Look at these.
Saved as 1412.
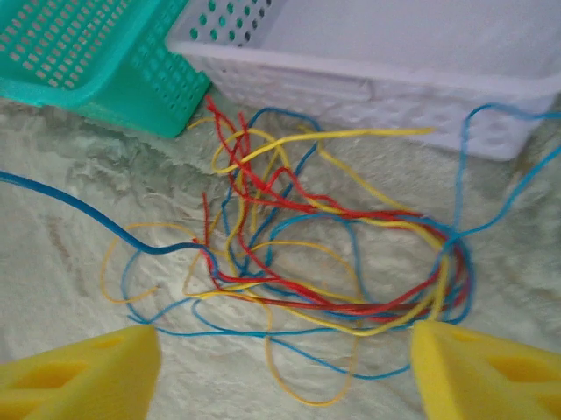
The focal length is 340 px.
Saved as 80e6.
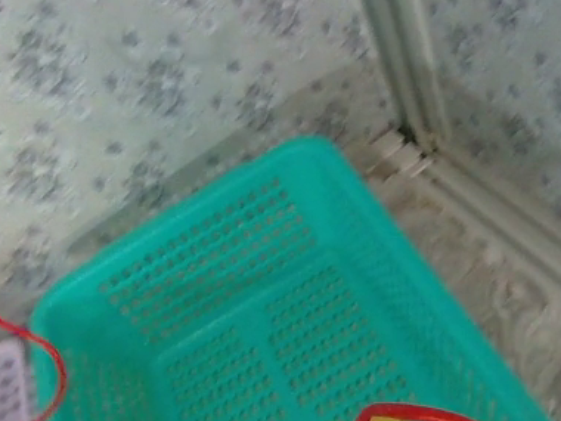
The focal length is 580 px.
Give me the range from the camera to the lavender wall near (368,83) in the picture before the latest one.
0.185 meters

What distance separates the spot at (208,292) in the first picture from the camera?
0.250 meters

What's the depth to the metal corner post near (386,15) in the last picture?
0.500 meters

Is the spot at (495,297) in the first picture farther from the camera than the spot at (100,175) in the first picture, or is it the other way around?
The spot at (100,175) in the first picture

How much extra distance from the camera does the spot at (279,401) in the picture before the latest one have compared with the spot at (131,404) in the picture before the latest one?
0.131 meters

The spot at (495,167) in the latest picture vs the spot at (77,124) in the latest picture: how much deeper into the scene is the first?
0.080 meters

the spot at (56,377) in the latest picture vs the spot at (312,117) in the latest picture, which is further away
The spot at (312,117) in the latest picture

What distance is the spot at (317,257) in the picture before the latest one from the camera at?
0.235 meters

